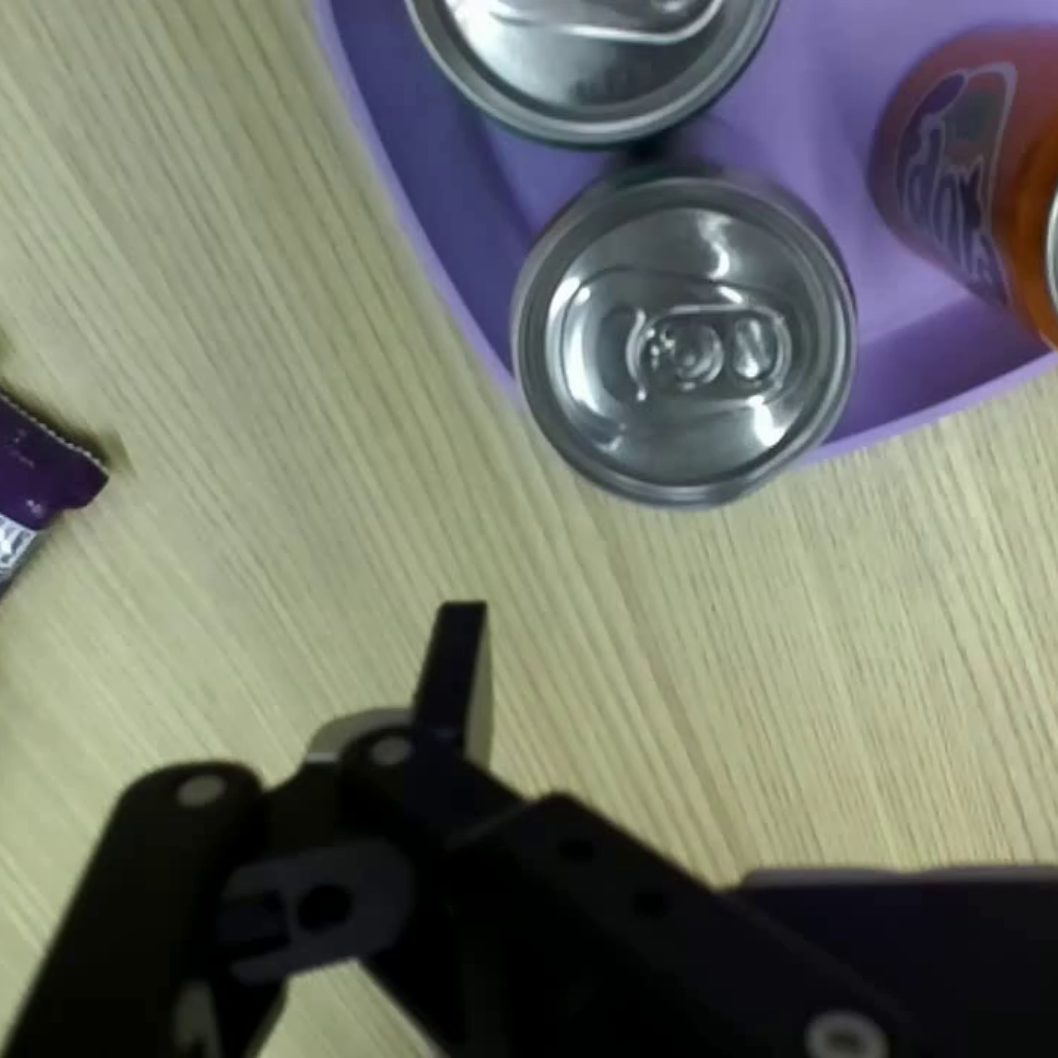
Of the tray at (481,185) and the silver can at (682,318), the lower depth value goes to the silver can.
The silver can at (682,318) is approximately 5.8 centimeters in width.
